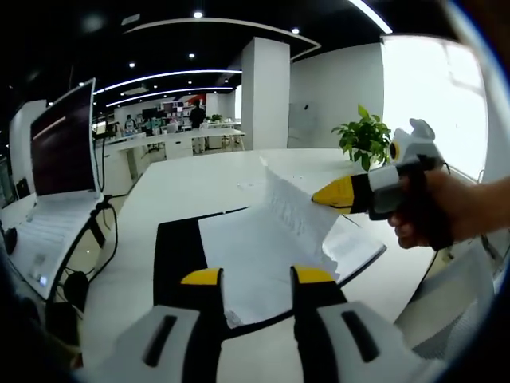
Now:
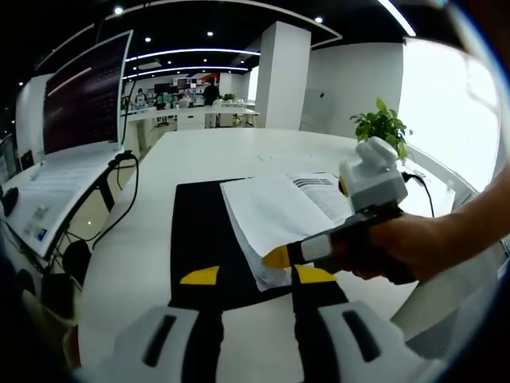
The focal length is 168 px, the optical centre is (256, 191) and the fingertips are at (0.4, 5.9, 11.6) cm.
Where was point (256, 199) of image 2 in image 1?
[235, 237]
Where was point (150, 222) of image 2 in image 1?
[135, 262]
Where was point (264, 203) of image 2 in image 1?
[243, 241]
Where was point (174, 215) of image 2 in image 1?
[156, 255]
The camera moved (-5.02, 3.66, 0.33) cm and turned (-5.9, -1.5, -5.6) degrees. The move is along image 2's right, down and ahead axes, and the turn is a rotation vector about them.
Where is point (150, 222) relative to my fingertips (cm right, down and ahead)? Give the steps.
Same point in image 1: (135, 262)
Lens distortion: too large to triangulate
Depth: about 27.7 cm
Right of the camera: about -20.8 cm
Down from the camera: about 6.0 cm
From the fingertips = (right, down, depth) - fingertips = (-20.8, 6.0, 27.7) - (0.4, 5.9, 11.6) = (-21.2, 0.1, 16.1) cm
Between the fingers? no
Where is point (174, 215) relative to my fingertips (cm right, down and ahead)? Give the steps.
Same point in image 1: (156, 255)
Lens distortion: too large to triangulate
Depth: about 30.3 cm
Right of the camera: about -16.2 cm
Down from the camera: about 4.9 cm
From the fingertips = (right, down, depth) - fingertips = (-16.2, 4.9, 30.3) - (0.4, 5.9, 11.6) = (-16.6, -1.0, 18.7) cm
Between the fingers? no
